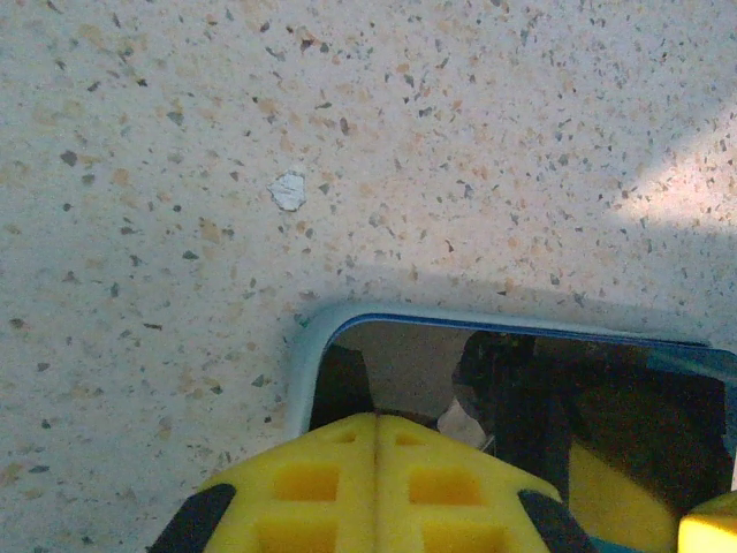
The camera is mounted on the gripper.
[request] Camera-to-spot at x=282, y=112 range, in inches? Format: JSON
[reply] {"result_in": 4}
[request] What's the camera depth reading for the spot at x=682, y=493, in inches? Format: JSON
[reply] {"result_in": 6}
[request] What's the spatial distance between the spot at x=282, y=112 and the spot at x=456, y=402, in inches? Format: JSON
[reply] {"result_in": 3}
